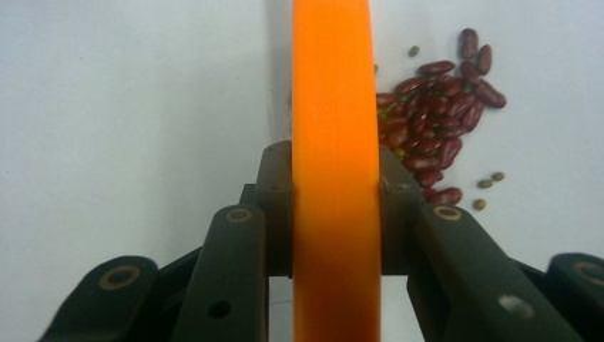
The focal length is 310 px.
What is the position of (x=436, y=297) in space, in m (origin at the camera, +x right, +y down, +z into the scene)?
(0.027, 0.025, 0.061)

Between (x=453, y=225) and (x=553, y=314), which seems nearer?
(x=553, y=314)

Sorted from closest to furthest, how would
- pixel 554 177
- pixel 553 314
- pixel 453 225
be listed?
pixel 553 314
pixel 453 225
pixel 554 177

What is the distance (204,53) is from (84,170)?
8.3 cm

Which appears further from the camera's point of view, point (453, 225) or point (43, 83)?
point (43, 83)

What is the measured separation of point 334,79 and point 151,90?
120mm

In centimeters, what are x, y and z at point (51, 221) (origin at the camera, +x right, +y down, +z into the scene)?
(-12.1, 2.5, 14.9)

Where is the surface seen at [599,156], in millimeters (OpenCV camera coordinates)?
(136, -7, 141)

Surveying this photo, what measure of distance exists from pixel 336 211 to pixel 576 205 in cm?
13.4

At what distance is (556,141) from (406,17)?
9.1 cm

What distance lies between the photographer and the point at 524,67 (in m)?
0.147

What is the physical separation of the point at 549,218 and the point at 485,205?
2.9cm

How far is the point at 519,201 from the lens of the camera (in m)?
0.140

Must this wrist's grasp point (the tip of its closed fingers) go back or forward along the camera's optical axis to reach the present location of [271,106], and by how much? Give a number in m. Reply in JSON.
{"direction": "forward", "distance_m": 0.038}

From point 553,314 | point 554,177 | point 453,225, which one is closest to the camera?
point 553,314

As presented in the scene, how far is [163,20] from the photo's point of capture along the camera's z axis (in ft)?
0.521

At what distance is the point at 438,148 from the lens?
0.469ft

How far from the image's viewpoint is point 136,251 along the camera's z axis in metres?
0.146

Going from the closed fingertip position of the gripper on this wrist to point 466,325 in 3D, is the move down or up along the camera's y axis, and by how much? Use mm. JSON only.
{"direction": "down", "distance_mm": 18}

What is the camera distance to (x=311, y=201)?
0.073 metres

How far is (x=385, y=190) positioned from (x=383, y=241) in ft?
0.041

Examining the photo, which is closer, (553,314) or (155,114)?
(553,314)

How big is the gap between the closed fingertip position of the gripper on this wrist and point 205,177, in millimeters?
65

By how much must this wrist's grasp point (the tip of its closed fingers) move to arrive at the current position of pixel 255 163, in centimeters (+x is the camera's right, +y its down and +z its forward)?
(-3.1, -1.0, 3.6)

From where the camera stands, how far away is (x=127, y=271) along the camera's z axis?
0.057m

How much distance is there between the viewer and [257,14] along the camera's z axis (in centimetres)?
15.7

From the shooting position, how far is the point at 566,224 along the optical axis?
138 mm
